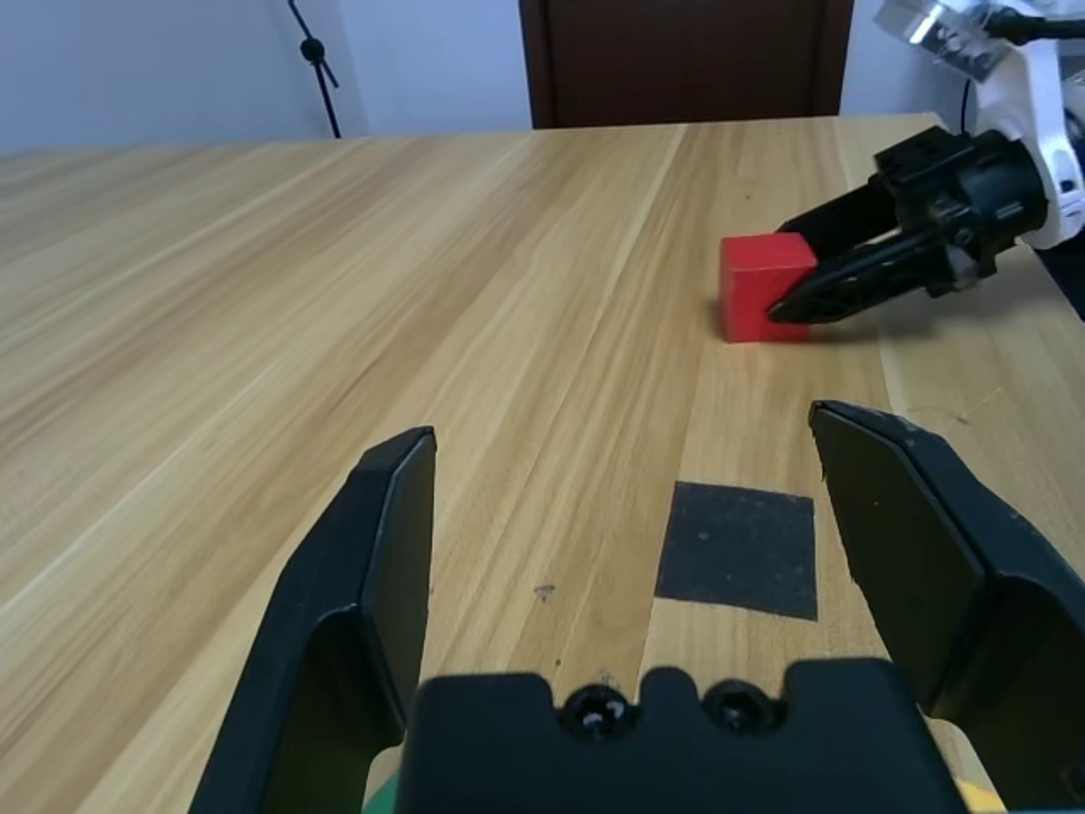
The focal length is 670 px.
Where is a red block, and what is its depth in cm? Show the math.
Location: (763, 290)
Endpoints: (767, 234), (767, 341)
Size in pixels = 341 - 234 = 107 px
Actual size: about 5.3 cm
Distance from the camera = focal length * actual size / size in pixels = 670 * 5.3 / 107 = 33.2 cm
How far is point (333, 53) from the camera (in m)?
1.71
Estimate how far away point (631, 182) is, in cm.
53.1
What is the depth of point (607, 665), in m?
0.19
